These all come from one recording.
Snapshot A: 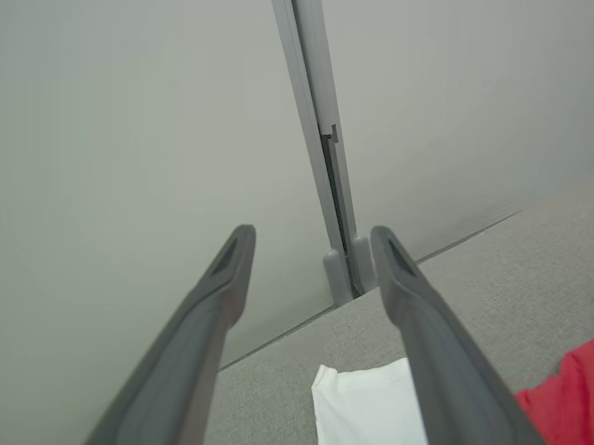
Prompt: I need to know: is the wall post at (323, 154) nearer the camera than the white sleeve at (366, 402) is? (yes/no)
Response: No

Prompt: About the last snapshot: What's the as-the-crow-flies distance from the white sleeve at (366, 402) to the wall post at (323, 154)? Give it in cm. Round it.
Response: 41

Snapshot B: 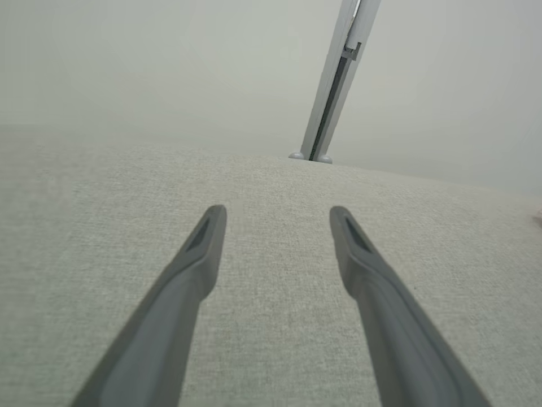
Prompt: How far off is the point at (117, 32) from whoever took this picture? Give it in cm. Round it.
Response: 50

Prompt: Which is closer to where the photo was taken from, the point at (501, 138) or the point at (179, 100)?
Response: point at (179, 100)

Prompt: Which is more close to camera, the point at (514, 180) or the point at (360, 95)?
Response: point at (360, 95)

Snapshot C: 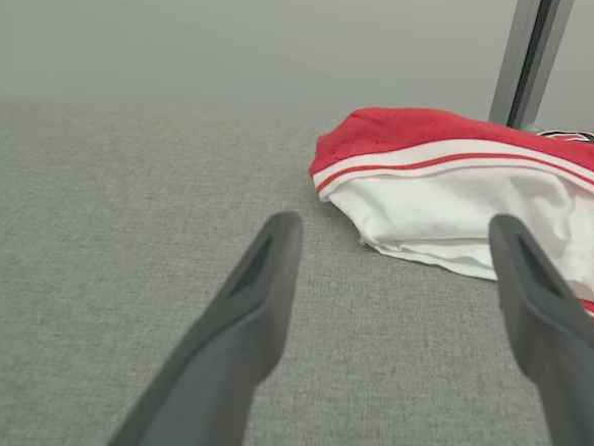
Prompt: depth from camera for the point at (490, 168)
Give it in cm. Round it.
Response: 23

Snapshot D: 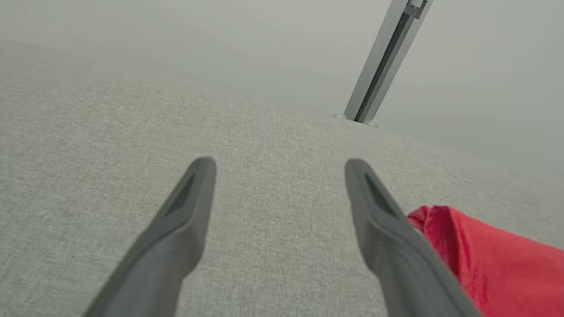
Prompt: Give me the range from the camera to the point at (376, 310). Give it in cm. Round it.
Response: 20

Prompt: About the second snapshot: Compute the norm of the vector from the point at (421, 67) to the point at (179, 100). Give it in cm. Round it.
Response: 54

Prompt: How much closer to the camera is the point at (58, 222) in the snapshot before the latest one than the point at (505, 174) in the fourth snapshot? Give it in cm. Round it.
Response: 13

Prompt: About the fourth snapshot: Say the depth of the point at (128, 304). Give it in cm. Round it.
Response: 7

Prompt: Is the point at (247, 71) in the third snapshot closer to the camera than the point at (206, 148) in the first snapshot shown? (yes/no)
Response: No

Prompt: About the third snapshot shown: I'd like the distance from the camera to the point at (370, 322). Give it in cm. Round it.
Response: 22

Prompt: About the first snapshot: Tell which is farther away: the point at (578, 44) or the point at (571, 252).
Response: point at (578, 44)

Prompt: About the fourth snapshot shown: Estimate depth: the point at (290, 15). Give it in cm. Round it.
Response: 64

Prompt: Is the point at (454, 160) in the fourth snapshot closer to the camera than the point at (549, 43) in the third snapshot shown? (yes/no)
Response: Yes

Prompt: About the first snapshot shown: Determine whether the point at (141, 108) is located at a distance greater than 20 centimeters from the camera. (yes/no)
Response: Yes

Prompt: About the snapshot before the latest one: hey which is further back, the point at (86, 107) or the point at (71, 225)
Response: point at (86, 107)

